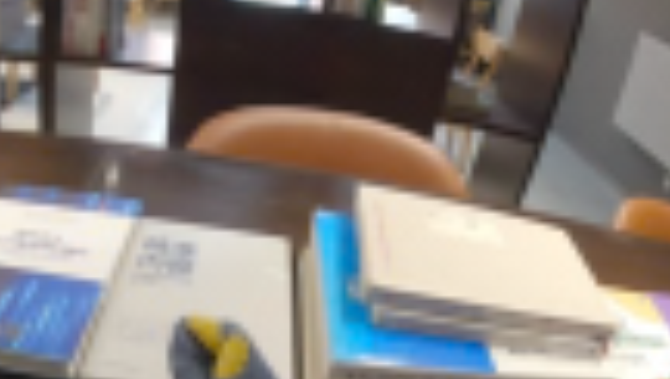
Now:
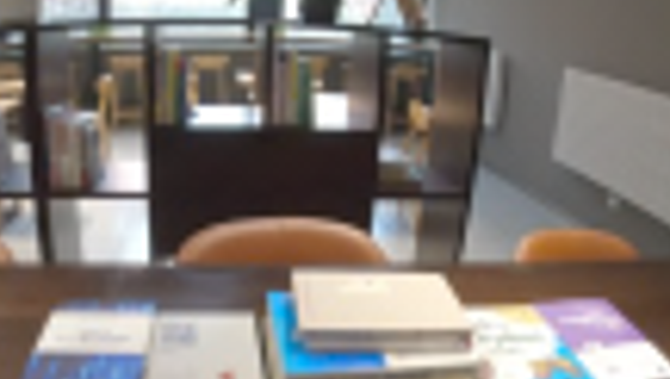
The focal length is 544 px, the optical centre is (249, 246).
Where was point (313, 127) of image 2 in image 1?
[380, 22]
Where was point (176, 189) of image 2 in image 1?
[207, 67]
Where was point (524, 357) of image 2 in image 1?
[648, 371]
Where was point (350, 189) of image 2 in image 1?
[412, 102]
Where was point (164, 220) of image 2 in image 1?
[188, 100]
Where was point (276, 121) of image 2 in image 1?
[337, 8]
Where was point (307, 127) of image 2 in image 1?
[373, 21]
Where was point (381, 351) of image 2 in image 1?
[485, 339]
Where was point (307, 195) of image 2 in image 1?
[360, 100]
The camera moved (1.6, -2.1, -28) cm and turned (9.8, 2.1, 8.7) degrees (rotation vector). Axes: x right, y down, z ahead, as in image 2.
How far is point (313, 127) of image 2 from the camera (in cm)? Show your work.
Match in image 1: (380, 22)
Lens distortion: too large to triangulate
Depth ≈ 168.0 cm
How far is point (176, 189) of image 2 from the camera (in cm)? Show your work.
Match in image 1: (207, 67)
Lens distortion: too large to triangulate
Depth ≈ 171.8 cm
